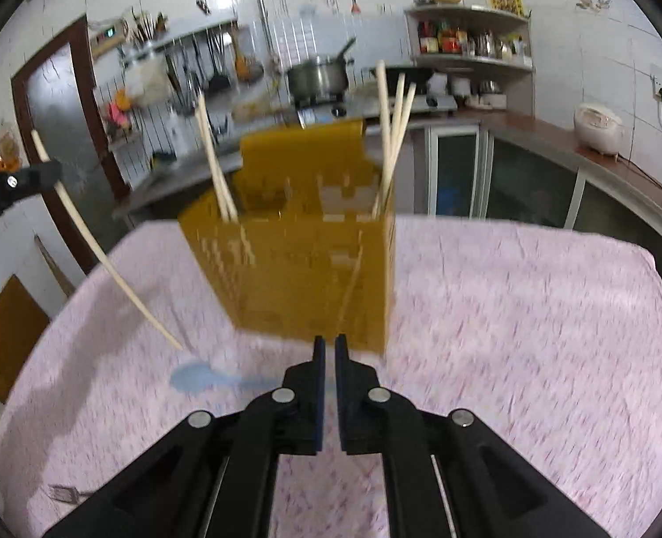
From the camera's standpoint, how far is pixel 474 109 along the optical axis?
1.157 meters

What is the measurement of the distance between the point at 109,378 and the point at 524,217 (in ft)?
4.637

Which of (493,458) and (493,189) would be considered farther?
(493,189)

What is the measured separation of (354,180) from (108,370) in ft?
1.121

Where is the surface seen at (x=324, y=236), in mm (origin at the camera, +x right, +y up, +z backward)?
(-4, 19, -154)

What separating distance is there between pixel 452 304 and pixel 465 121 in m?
1.070

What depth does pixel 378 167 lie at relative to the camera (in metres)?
0.194

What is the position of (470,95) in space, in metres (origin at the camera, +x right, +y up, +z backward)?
(0.860, 1.063, -1.245)

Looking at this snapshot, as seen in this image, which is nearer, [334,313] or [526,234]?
[334,313]

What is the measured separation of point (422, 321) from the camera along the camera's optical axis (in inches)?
9.31

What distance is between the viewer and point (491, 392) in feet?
0.559

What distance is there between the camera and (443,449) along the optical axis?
61mm

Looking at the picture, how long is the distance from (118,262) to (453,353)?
1.832 feet

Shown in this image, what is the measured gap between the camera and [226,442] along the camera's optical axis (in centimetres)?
6.4

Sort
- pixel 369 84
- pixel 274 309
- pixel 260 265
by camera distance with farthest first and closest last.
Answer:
1. pixel 369 84
2. pixel 274 309
3. pixel 260 265

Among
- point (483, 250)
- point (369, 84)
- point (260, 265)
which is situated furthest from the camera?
point (369, 84)

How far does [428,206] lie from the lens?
3.789 feet

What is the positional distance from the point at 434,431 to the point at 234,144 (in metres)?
1.199

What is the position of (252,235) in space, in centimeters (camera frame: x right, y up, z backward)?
(-5.0, 2.2, -16.8)

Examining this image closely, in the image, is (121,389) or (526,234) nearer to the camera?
(121,389)

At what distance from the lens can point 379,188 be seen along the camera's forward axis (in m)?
0.200

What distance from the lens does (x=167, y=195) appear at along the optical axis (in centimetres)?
80.1

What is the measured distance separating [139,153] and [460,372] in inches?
61.98
